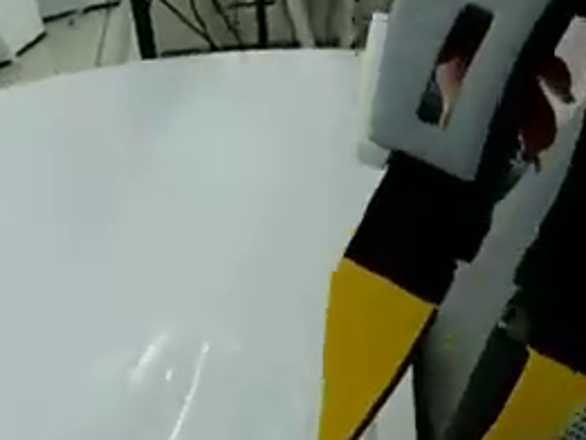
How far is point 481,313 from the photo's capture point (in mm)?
250

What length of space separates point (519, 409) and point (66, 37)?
15.874 feet

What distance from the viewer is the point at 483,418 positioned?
3.80 inches

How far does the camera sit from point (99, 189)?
0.439 metres

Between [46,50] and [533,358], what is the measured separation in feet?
15.176

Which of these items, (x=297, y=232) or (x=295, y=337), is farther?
(x=297, y=232)

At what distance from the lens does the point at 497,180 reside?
92 millimetres

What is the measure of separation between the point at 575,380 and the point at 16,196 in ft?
1.682

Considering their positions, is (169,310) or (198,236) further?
(198,236)

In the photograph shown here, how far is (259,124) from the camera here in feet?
1.667

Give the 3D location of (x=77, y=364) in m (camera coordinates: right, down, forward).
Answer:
(-0.146, 0.092, 0.284)

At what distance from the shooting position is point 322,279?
0.330m

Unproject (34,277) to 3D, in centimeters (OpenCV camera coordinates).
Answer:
(-21.4, 4.0, 35.2)

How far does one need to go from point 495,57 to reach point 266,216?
311 mm

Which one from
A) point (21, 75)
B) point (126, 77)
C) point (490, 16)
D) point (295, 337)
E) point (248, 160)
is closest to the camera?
point (490, 16)

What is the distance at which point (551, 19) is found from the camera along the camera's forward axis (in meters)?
0.077

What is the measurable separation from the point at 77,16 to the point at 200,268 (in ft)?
17.593

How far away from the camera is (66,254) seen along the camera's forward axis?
37.0 centimetres

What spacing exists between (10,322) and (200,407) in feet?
0.590

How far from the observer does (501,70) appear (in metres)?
0.083

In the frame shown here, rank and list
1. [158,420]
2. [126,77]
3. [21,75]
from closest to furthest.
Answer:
[158,420], [126,77], [21,75]

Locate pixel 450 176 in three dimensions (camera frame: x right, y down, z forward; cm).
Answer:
(3.1, -0.9, 9.0)

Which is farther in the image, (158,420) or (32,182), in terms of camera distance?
(32,182)
